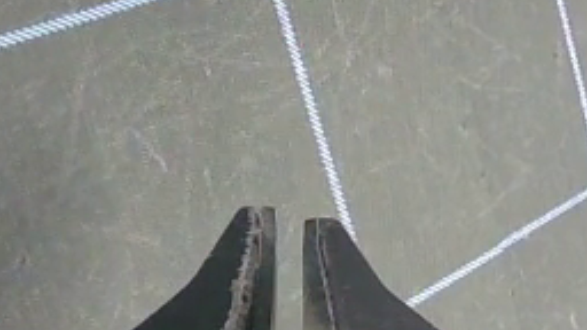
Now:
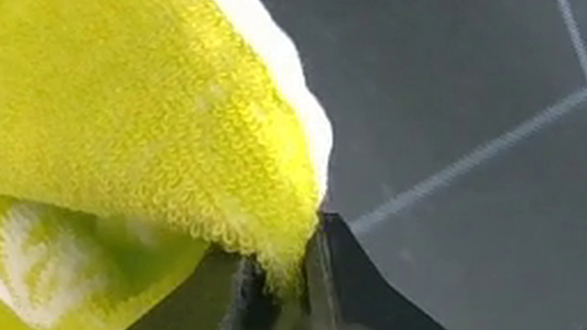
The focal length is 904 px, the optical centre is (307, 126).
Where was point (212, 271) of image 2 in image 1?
on the gripper
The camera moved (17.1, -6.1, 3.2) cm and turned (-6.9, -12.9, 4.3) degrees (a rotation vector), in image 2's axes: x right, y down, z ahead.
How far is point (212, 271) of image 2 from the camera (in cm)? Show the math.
Match in image 1: it moves with the camera, so can't triangulate
Depth ≈ 11.7 cm
